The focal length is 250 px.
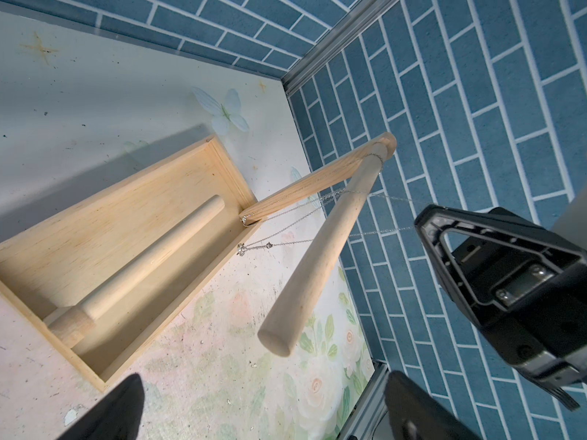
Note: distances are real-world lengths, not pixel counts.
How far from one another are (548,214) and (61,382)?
0.683 metres

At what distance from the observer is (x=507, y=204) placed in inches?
18.46

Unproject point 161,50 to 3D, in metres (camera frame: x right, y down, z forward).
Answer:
(-0.216, -0.257, 0.394)

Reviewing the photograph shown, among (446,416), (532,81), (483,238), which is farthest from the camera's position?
(532,81)

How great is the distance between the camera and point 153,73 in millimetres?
357

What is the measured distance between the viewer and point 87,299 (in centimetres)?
13.1

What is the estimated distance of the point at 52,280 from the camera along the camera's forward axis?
217 mm

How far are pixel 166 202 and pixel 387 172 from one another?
458 mm

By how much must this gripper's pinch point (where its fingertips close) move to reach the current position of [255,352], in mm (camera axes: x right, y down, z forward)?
(-50, 142, 287)

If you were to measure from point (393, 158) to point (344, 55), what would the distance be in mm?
238

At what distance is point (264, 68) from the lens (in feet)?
1.868

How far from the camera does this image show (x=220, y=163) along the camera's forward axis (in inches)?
15.47

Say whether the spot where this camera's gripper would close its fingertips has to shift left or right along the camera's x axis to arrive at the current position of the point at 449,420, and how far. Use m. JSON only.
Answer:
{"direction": "right", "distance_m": 0.053}

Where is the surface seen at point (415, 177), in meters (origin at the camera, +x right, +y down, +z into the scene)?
(0.244, -0.079, 0.544)

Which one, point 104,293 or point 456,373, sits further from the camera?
point 456,373

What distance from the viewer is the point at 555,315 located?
147 mm

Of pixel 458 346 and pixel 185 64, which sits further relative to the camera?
pixel 458 346

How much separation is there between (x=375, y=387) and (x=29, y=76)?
80.2cm

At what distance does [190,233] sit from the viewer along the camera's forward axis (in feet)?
0.630

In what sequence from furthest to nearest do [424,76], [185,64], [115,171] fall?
1. [424,76]
2. [185,64]
3. [115,171]

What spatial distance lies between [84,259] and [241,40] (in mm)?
434

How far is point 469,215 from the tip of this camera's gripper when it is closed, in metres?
0.159

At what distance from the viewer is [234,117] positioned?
0.464 m

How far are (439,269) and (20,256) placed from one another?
355 millimetres

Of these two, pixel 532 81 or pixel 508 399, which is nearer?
pixel 532 81

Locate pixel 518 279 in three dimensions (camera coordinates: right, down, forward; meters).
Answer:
(0.129, 0.033, 0.159)

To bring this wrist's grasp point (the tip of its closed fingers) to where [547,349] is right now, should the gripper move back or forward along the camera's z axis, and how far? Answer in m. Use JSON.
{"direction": "forward", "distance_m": 0.052}
